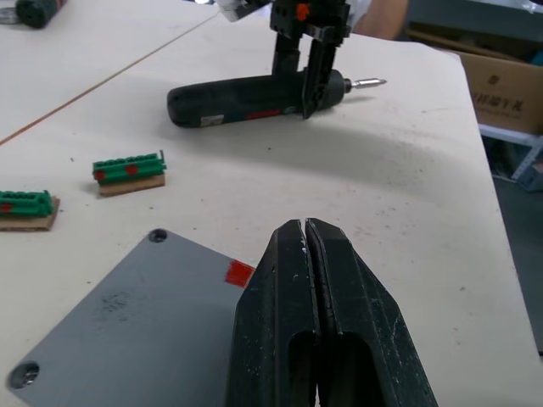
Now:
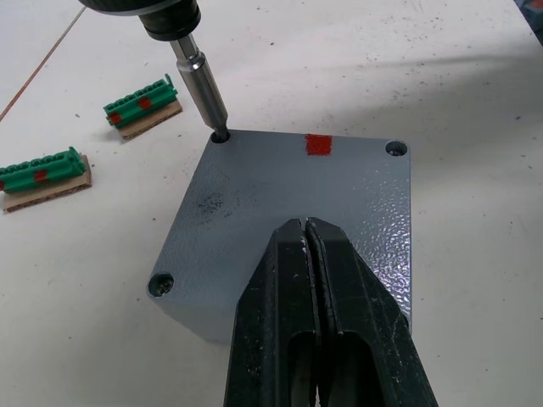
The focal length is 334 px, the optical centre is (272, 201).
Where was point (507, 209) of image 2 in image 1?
hidden
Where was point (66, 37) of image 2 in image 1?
[98, 89]
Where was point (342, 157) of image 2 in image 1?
hidden
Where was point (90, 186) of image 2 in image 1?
[48, 230]
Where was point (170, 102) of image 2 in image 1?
[156, 174]
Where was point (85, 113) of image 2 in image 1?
[79, 159]
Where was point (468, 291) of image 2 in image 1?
out of view
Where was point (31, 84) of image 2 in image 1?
[48, 120]
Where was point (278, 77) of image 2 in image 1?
[261, 182]
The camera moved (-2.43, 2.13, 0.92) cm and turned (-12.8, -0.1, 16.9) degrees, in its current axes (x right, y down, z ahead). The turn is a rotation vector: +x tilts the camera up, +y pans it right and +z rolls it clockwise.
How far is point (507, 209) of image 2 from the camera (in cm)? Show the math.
Same point in image 1: hidden, so can't triangulate
Estimated depth: about 16.4 cm
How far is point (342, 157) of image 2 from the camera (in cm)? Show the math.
Same point in image 1: hidden, so can't triangulate
Estimated depth: about 11.9 cm
